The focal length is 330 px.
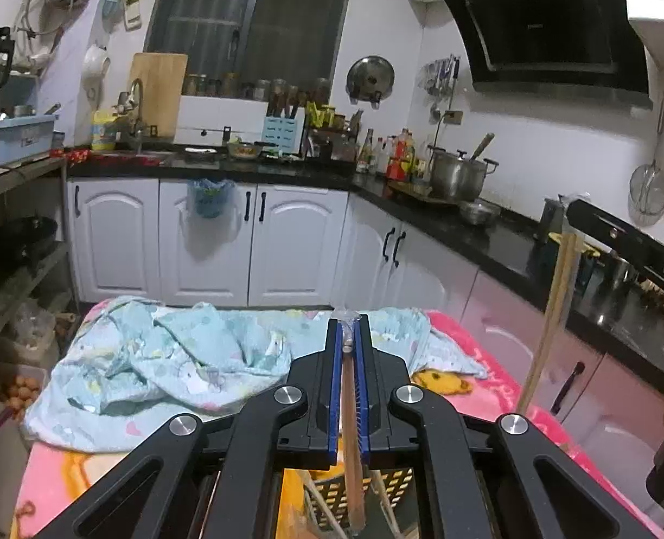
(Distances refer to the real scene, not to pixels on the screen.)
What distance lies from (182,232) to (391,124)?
1.39 meters

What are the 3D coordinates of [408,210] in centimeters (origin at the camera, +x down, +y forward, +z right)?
(-18.8, 103.5, 24.4)

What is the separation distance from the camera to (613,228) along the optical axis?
139mm

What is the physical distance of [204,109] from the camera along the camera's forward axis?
62.10 inches

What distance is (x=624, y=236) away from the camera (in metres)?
0.13

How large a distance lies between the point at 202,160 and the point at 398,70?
51.34 inches

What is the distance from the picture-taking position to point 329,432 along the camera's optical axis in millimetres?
72

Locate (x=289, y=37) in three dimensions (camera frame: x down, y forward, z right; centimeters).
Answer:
(-136.8, 162.4, -26.5)

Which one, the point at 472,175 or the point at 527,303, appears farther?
the point at 472,175

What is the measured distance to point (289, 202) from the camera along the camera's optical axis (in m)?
1.39

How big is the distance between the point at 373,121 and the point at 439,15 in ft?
2.81

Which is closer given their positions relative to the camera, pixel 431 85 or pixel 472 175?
pixel 472 175

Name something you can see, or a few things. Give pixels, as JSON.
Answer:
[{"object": "pink cartoon blanket", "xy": [50, 470]}]

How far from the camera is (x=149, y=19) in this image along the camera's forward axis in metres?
1.23

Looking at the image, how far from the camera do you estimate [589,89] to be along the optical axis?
32.15 inches

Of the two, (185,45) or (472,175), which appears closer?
(472,175)

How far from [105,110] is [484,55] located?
1917mm

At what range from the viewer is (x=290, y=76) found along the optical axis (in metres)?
1.71
